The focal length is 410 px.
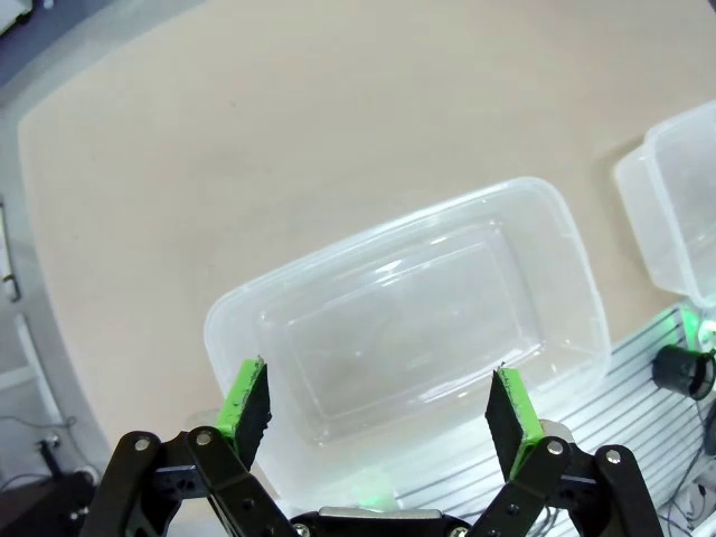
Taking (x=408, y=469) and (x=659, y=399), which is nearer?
(x=408, y=469)

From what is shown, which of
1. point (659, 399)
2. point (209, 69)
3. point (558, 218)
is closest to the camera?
point (558, 218)

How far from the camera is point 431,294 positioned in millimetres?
418

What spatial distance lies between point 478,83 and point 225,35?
30.7 centimetres

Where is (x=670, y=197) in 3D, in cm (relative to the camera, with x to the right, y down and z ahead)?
(41.7, -10.3, 42.1)

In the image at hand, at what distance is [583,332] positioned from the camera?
0.420m

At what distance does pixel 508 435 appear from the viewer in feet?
0.361

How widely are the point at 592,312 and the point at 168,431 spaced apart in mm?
469

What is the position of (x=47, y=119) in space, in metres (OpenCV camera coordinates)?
(-0.428, -0.214, 0.413)

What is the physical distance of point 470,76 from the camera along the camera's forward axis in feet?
1.370

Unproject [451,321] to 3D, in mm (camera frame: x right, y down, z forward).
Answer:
(98, 50, 418)

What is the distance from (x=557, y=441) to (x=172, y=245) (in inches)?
16.51

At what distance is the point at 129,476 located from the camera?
7.8cm

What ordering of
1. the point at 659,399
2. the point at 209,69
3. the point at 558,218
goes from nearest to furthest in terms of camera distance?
the point at 558,218 < the point at 209,69 < the point at 659,399

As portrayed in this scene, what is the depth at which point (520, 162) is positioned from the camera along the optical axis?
0.418m

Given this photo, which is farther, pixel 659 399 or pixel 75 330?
pixel 659 399

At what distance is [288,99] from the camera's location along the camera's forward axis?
41.6 centimetres

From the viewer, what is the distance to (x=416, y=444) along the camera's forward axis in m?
0.419

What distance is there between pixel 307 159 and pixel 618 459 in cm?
39.3

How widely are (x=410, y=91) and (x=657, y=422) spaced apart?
705 millimetres

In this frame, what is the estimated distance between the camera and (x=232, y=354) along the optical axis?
0.415 meters

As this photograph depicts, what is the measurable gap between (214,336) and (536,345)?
350mm

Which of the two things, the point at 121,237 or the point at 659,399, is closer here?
the point at 121,237
